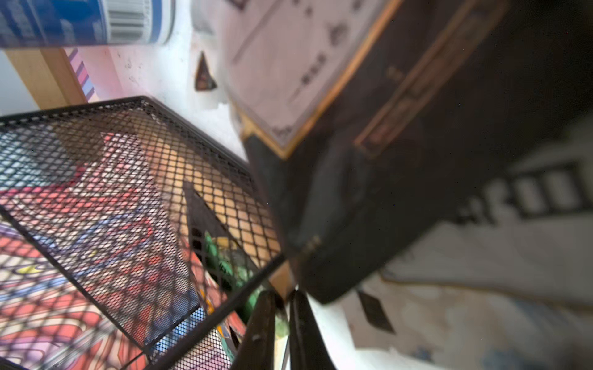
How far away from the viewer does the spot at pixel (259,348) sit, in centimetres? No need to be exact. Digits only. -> 6
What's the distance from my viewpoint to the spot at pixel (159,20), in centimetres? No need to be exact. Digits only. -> 9
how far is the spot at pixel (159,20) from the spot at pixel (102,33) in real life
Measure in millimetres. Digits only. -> 22
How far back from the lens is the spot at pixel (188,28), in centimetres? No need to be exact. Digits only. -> 9
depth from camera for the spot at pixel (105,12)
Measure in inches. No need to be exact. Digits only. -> 3
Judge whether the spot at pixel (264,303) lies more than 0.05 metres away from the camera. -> Yes.
